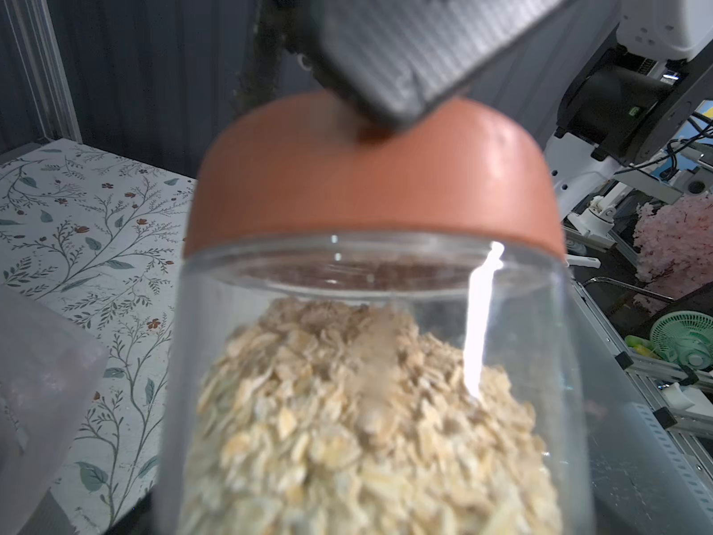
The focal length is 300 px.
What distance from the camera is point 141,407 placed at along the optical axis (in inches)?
12.93

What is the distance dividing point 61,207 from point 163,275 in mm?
203

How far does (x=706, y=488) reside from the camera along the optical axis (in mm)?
479

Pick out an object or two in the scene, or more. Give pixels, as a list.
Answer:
- oatmeal (356,417)

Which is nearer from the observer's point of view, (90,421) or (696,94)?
(696,94)

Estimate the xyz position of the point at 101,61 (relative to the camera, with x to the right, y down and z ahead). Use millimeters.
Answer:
(-453, -343, 549)

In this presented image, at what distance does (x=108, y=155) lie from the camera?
607 mm

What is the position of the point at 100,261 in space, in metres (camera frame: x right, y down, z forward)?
(-0.361, -0.008, 0.437)

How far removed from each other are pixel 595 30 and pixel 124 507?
2.830ft

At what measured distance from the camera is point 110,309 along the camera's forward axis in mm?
393

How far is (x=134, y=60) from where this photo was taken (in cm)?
54.7

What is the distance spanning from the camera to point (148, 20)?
0.51 m

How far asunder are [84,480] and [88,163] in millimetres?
528

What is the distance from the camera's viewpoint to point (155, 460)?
0.989 ft

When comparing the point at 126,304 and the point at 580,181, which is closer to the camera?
the point at 580,181

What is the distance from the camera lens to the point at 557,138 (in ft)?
1.02

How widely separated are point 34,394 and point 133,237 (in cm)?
40.7

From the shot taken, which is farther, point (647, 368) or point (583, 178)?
point (647, 368)
